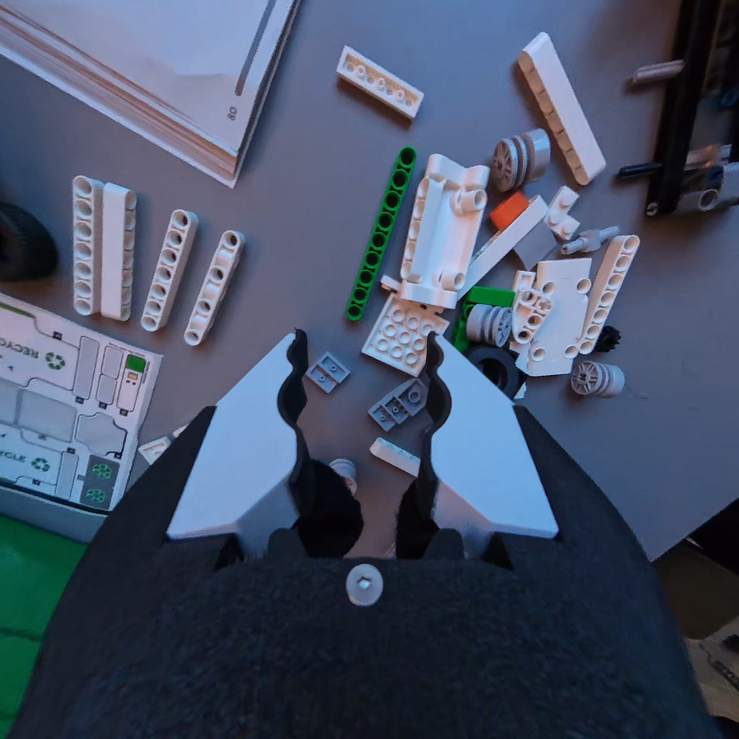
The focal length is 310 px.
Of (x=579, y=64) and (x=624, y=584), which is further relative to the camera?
(x=579, y=64)

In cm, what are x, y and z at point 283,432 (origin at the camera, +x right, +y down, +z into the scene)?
(-2.3, 1.7, 8.3)

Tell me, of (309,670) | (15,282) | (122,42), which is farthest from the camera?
(15,282)

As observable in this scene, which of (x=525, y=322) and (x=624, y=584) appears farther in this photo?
(x=525, y=322)

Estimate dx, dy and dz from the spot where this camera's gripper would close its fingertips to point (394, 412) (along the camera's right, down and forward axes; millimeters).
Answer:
(13, 37, 16)

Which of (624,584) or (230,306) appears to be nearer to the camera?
(624,584)

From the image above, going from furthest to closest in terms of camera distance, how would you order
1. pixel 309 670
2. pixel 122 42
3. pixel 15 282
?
pixel 15 282
pixel 122 42
pixel 309 670

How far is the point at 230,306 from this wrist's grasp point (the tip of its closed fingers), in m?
0.068

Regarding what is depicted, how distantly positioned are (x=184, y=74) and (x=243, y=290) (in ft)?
0.250

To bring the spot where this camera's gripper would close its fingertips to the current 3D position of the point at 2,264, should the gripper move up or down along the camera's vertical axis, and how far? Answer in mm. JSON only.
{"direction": "up", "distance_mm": 27}

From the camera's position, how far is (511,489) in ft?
0.226

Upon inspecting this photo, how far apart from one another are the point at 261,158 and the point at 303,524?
176mm

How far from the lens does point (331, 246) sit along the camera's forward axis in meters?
0.139

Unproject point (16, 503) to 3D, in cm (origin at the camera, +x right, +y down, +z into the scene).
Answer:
(-20.7, 7.8, 18.2)

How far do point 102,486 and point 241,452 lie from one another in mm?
167

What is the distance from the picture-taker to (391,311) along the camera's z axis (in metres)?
0.148

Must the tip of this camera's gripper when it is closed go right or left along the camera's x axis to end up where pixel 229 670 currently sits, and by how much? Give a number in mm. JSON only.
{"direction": "left", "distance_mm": 19}

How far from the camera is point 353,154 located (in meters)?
0.126

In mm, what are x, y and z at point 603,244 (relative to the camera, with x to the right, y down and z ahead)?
(108, -58, 143)

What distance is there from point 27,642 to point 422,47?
0.310 meters

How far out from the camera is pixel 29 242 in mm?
122

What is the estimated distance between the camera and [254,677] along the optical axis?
4.1 centimetres

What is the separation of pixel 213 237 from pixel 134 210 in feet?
0.103

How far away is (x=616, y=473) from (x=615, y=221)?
0.150 meters

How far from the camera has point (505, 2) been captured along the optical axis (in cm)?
11.1

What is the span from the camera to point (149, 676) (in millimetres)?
41

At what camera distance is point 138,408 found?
163 mm
